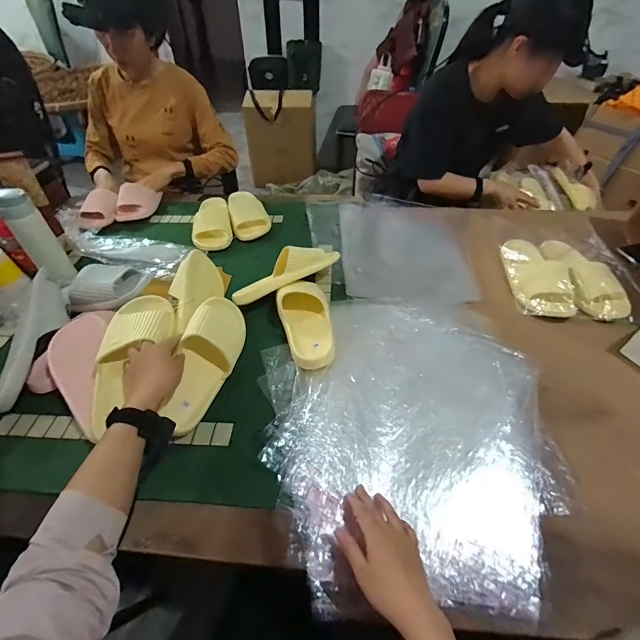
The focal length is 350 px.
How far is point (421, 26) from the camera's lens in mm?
1739

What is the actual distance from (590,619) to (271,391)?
0.49 m

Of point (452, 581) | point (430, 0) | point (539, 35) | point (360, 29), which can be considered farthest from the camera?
point (360, 29)

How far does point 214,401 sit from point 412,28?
82.60 inches

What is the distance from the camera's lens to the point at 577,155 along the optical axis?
3.508 ft

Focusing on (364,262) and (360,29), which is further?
(360,29)

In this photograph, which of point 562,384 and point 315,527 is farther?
point 562,384

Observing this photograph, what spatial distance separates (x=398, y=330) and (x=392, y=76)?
69.74 inches

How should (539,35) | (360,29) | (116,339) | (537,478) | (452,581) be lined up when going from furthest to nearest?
(360,29) → (539,35) → (116,339) → (537,478) → (452,581)

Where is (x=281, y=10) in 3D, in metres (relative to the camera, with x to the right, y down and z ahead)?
(-0.206, -1.678, 1.909)

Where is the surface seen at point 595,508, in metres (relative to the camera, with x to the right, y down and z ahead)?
(0.392, 0.268, 0.502)

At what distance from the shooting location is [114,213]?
3.258 ft

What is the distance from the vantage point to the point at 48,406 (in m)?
0.61

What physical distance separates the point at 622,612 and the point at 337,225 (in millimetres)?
850

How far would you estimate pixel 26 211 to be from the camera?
69.5 cm

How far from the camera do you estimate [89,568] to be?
322mm

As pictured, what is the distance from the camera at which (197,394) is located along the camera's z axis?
0.58 metres

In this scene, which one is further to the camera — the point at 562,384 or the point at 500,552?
the point at 562,384

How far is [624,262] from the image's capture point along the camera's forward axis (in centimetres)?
81.2

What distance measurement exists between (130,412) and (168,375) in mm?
70

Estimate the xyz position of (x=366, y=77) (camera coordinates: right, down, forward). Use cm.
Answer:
(26.2, -135.6, 196.7)

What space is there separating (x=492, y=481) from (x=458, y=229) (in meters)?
0.62

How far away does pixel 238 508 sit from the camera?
0.50 metres
